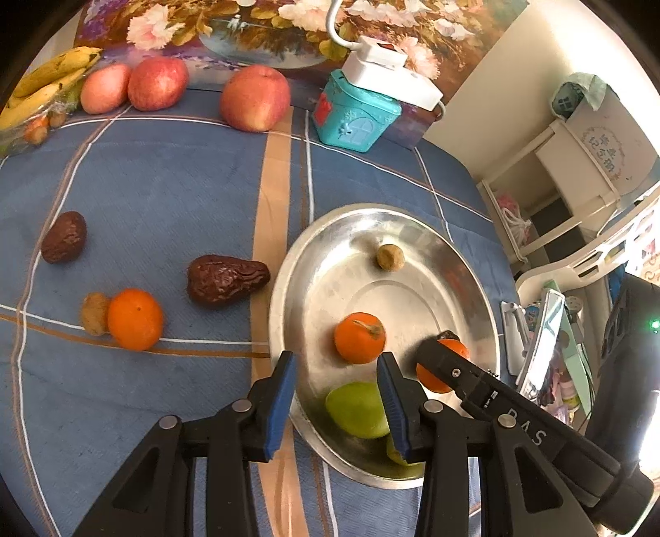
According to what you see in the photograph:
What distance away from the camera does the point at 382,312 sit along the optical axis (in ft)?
0.70

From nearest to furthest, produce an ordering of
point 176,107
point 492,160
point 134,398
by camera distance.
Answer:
1. point 134,398
2. point 176,107
3. point 492,160

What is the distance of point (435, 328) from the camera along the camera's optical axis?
0.771 ft

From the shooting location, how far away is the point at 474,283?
24.4cm

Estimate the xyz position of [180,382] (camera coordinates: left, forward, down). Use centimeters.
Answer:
(9.3, 12.6, 5.6)

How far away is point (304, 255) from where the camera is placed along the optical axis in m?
0.16

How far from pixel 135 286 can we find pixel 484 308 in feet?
1.03

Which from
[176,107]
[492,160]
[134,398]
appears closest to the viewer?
[134,398]

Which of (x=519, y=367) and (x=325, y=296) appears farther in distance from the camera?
(x=519, y=367)

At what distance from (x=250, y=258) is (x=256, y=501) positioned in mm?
169

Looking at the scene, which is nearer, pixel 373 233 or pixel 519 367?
pixel 373 233

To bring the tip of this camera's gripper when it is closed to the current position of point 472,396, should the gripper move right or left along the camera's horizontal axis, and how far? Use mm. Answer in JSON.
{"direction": "right", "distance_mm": 89}

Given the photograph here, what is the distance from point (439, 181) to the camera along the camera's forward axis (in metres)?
0.36

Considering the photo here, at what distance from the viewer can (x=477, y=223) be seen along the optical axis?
1.230ft

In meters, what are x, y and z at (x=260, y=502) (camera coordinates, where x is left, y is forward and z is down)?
(0.048, 0.115, 0.137)

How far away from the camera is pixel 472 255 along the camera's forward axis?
321 millimetres

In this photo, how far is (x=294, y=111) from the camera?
27.1 centimetres

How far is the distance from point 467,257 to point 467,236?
4.5cm

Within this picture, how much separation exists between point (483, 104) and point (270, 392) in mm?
551

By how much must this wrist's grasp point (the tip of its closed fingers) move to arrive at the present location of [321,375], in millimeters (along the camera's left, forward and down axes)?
(8, 37, 24)

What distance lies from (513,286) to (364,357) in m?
0.36

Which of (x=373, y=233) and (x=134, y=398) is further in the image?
(x=373, y=233)

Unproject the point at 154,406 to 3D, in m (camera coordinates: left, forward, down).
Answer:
(0.108, 0.112, 0.070)

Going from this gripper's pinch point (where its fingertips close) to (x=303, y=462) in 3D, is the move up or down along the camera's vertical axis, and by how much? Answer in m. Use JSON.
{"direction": "down", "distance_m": 0.079}

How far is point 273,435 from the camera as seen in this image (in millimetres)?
69

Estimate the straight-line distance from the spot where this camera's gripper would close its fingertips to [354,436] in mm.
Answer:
60

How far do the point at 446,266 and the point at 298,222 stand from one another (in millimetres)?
160
